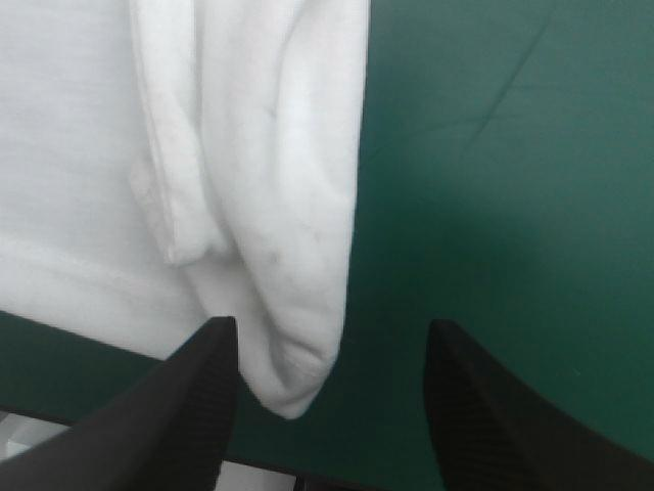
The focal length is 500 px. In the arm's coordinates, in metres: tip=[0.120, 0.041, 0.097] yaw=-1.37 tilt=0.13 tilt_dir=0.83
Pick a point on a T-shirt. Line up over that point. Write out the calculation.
T-shirt: pixel (276, 257)
Spot straight below the gripper: (331, 350)
Gap right in the image ≈ -0.013 m
Gap up in the image ≈ 0.025 m
Image right, in the arm's axes = (cos(yaw), sin(yaw)) = (cos(-1.37), sin(-1.37)) = (0.199, -0.980)
Image up, in the arm's axes = (-sin(yaw), cos(yaw)) = (0.980, 0.199)
Move = gap right × image right + gap up × image up = -0.013 × (0.199, -0.980) + 0.025 × (0.980, 0.199) = (0.022, 0.018) m
New position = tip + move = (0.120, 0.041) + (0.022, 0.018) = (0.142, 0.059) m
Distance to move = √(0.022² + 0.018²) = 0.028 m
Lined up before moving (within 0.02 m)? 0.028 ≥ 0.02, so no
